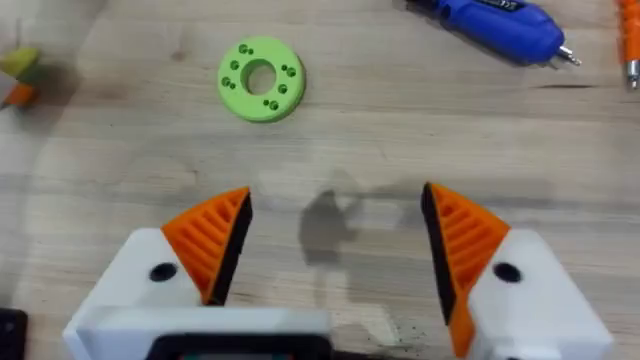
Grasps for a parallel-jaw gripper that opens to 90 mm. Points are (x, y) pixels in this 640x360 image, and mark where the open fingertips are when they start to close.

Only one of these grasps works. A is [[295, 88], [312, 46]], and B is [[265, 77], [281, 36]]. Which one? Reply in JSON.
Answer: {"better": "B", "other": "finger_hits_object"}

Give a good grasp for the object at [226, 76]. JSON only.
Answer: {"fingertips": [[230, 125], [262, 76]]}

